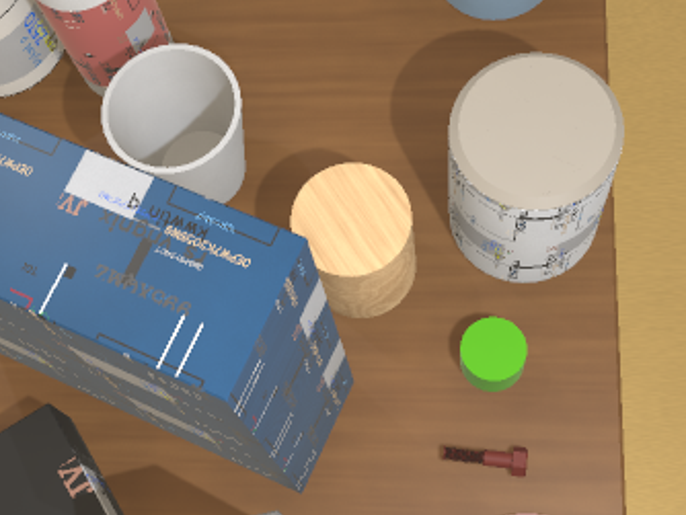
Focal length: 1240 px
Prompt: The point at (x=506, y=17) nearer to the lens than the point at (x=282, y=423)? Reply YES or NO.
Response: NO

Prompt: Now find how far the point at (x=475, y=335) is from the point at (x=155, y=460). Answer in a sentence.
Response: The straight-line distance between the point at (x=155, y=460) and the point at (x=475, y=335) is 17.1 centimetres.

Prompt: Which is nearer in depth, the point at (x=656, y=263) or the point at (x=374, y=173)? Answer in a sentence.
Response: Comparing how far the point at (x=656, y=263) and the point at (x=374, y=173) are from the camera, the nearer is the point at (x=374, y=173).

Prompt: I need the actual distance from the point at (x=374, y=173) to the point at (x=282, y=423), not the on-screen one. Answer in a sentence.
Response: The distance from the point at (x=374, y=173) to the point at (x=282, y=423) is 14.0 centimetres.

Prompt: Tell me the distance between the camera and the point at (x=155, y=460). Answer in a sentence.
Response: Measured from the camera, the point at (x=155, y=460) is 61.3 centimetres away.

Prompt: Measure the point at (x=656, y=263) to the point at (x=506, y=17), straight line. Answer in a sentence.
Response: The actual distance between the point at (x=656, y=263) and the point at (x=506, y=17) is close to 74.0 centimetres.

